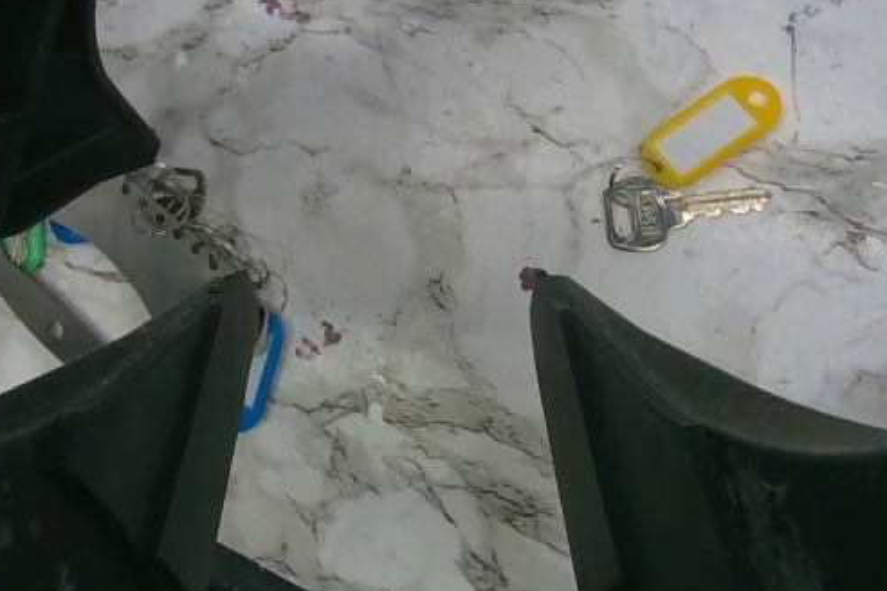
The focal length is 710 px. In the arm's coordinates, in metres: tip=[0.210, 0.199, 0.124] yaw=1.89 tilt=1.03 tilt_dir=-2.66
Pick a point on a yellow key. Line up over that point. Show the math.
Yellow key: pixel (729, 119)
Where the gripper would land: (487, 296)
Error right in the picture ≈ 0.085 m
Error up in the picture ≈ 0.056 m
Picture right, in the arm's axes = (cos(yaw), sin(yaw)) = (cos(1.89), sin(1.89)) = (-0.314, 0.949)
Picture up, in the arm's axes = (-sin(yaw), cos(yaw)) = (-0.949, -0.314)
Move = error right * picture right + error up * picture up = 0.085 * (-0.314, 0.949) + 0.056 * (-0.949, -0.314) = (-0.080, 0.063) m
New position = tip + move = (0.210, 0.199) + (-0.080, 0.063) = (0.130, 0.262) m
Distance to move = sqrt((-0.080)^2 + 0.063^2) = 0.102 m
Lined up already (within 0.02 m)? 0.102 >= 0.02, so no
